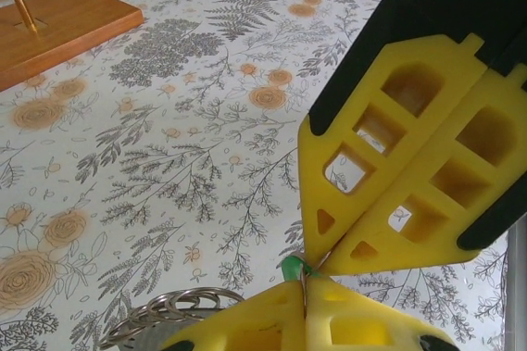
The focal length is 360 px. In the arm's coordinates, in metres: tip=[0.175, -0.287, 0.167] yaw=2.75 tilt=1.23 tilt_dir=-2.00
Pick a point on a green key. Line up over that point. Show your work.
Green key: at (294, 267)
Spot straight below the gripper: below the image
Error right in the image ≈ -0.003 m
Error up in the image ≈ 0.008 m
Image right, in the arm's axes = (cos(yaw), sin(yaw)) = (cos(2.75), sin(2.75)) = (-0.924, 0.382)
Image up, in the arm's axes = (-sin(yaw), cos(yaw)) = (-0.382, -0.924)
Move = error right × image right + error up × image up = -0.003 × (-0.924, 0.382) + 0.008 × (-0.382, -0.924) = (0.000, -0.009) m
Goal = tip + move = (0.175, -0.287) + (0.000, -0.009) = (0.175, -0.296) m
Length of the move = √(0.000² + (-0.009)²) = 0.009 m
Lined up already (within 0.02 m)? 0.009 < 0.02, so yes
